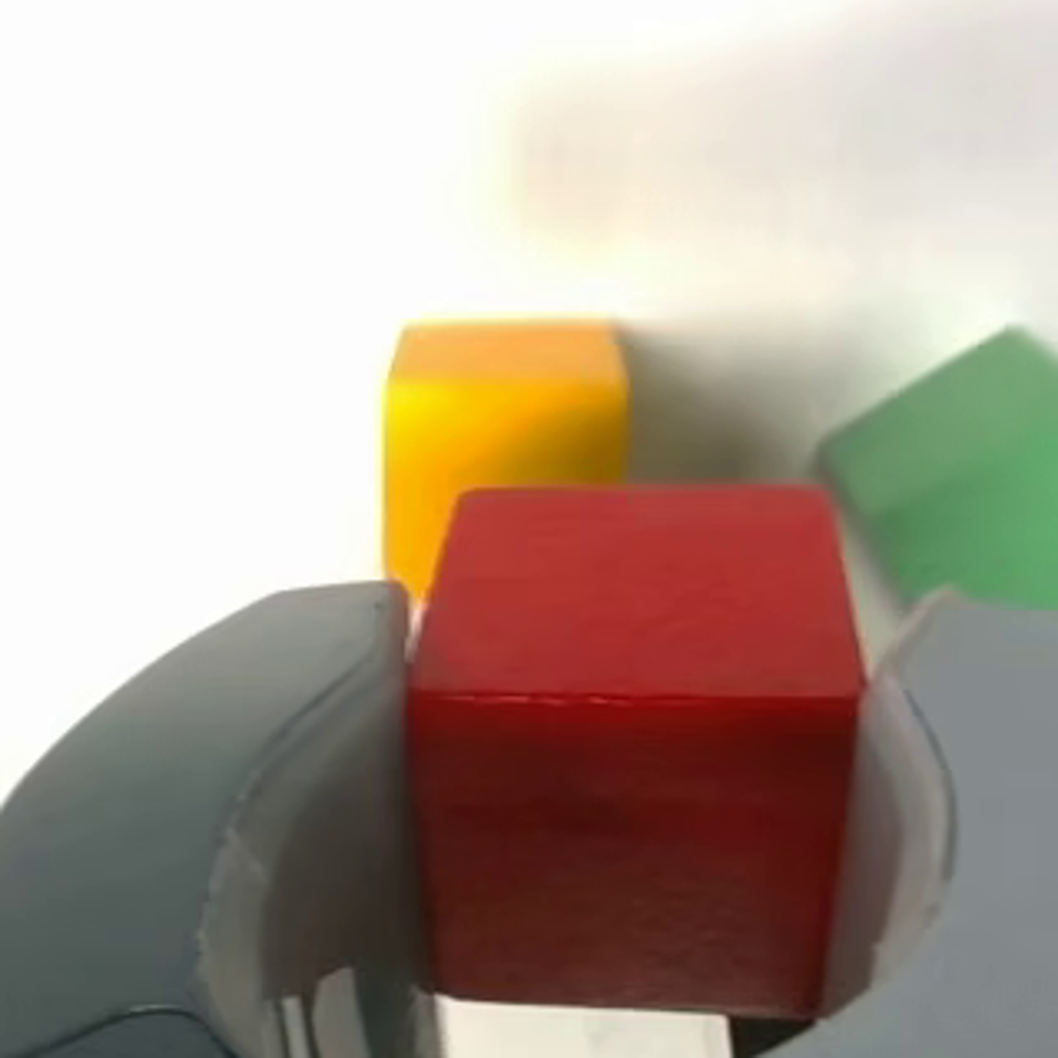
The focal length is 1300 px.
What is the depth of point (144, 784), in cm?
9.3
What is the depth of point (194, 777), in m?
0.09
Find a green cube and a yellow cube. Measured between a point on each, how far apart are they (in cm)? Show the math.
Green cube: pixel (993, 485), depth ≈ 21.1 cm
Yellow cube: pixel (492, 402), depth ≈ 20.5 cm
Offset in the image plane ≈ 8.3 cm
Depth offset = 21.1 - 20.5 = 0.6 cm
Total distance = √(offset in the image plane² + depth offset²) = √(8.3² + 0.6²) = 8.3 cm
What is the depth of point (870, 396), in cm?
24.1
